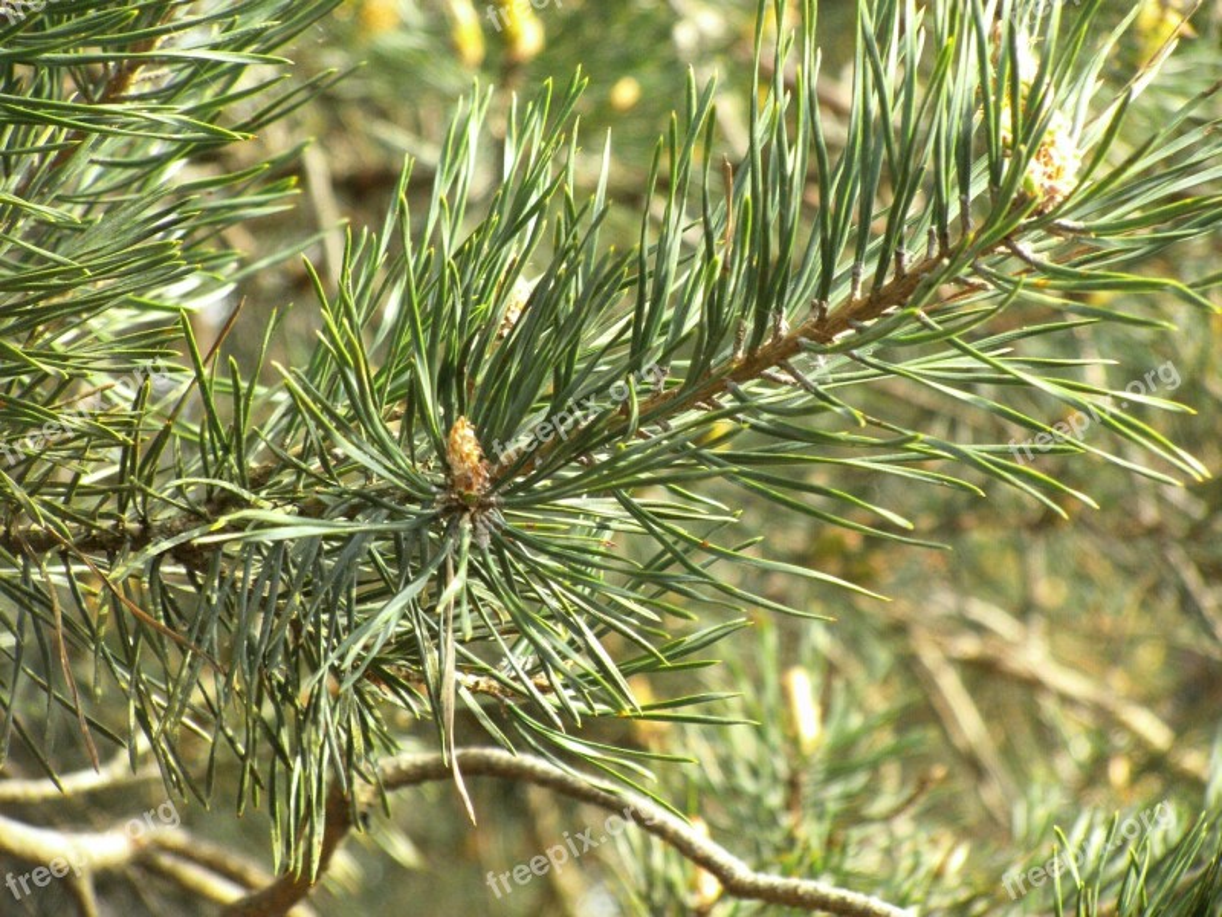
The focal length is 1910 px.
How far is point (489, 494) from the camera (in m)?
0.31
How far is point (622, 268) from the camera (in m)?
0.31
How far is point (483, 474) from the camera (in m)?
0.31
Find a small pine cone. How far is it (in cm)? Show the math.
Position in the image: (1054, 164)
Edge pixels: (1045, 210), (1063, 115)
Span in the image = √((1063 − 1045)² + (210 − 115)²) = 97 px
Real span ≈ 1.5 cm
Distance from the camera = focal length × real span / span in the image = 1910 × 1.5 / 97 = 29.5 cm
